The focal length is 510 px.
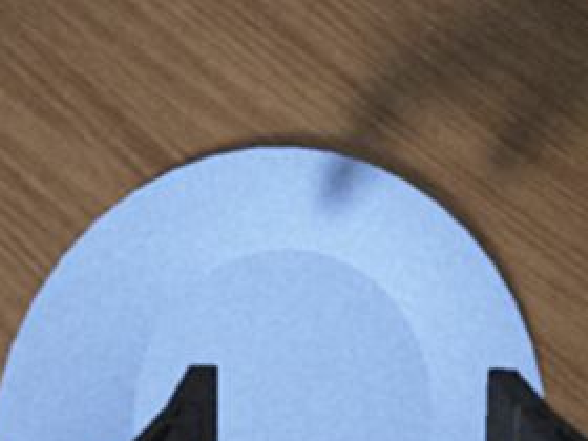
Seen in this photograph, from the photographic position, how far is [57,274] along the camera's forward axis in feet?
0.726

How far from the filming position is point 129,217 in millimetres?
232

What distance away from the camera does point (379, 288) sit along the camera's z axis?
0.249 metres

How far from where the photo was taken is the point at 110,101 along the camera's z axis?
263 millimetres

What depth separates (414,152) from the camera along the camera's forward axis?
0.907ft

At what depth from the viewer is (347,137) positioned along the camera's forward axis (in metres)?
0.274

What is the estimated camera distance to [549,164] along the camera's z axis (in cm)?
28.5

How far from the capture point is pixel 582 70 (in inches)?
12.13
